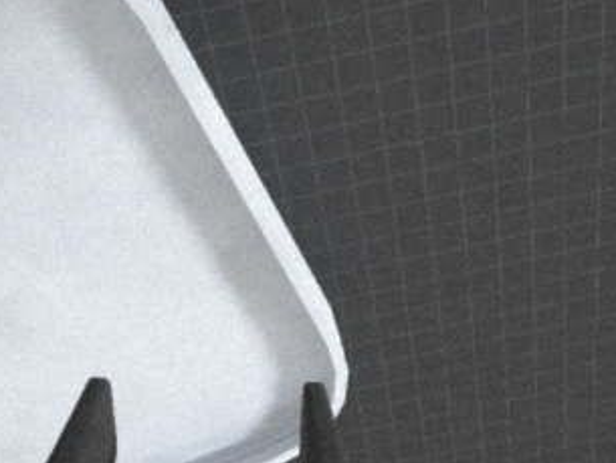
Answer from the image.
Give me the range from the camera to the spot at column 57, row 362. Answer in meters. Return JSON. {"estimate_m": 0.243}
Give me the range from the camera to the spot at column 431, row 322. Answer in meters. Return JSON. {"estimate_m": 0.258}
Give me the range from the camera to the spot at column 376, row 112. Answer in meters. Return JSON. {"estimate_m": 0.213}
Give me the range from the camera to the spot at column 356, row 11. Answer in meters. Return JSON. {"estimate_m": 0.197}
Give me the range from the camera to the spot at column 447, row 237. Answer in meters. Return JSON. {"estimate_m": 0.240}
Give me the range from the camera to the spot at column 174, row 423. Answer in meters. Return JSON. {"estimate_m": 0.263}
